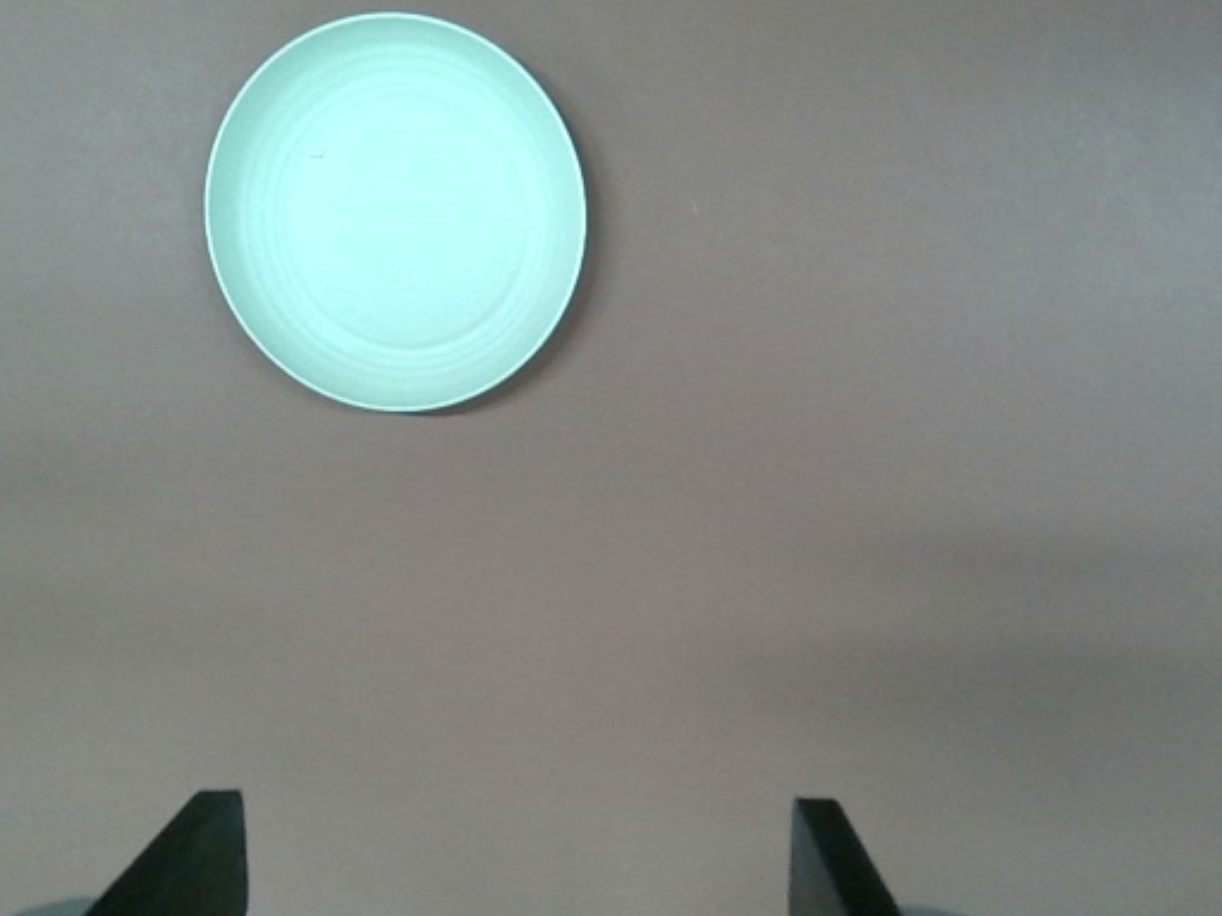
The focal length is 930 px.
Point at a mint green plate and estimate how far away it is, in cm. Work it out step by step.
Pixel: (398, 197)
Edges: (395, 13), (395, 410)
Size in pixels = 410 - 13 = 397 px
Real size ≈ 23.0 cm
Distance = focal length × real size / size in pixels = 930 × 23.0 / 397 = 53.9 cm
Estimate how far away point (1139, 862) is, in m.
0.615
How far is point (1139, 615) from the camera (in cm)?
58.5
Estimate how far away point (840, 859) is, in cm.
12.5
